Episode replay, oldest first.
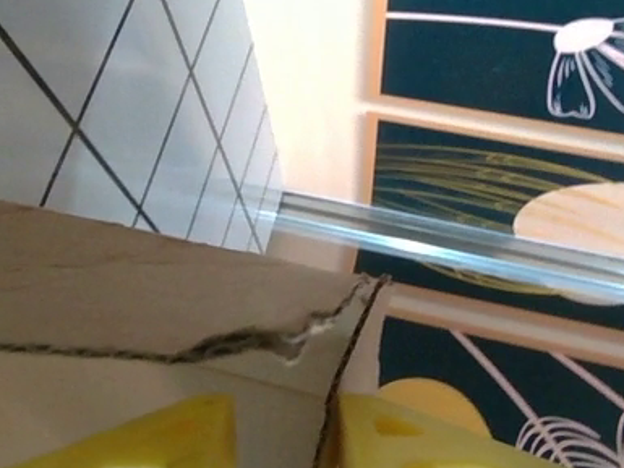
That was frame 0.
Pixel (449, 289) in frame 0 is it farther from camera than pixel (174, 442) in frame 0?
Yes

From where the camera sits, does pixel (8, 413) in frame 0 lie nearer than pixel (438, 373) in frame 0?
Yes

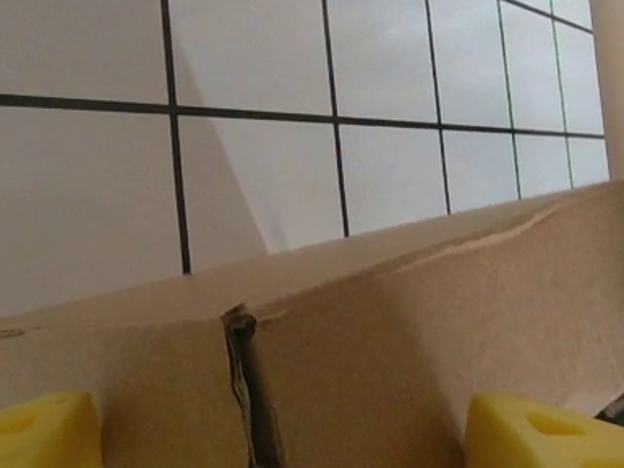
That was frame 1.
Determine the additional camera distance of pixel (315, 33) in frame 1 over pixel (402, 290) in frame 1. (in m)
About 0.217 meters

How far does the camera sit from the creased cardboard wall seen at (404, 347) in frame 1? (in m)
About 0.095 meters

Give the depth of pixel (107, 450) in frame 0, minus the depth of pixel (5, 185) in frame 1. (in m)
-0.126 meters

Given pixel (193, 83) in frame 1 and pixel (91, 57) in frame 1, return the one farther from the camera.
Pixel (193, 83) in frame 1

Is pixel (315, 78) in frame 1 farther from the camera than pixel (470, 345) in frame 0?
No

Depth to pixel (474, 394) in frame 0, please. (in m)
About 0.769 meters

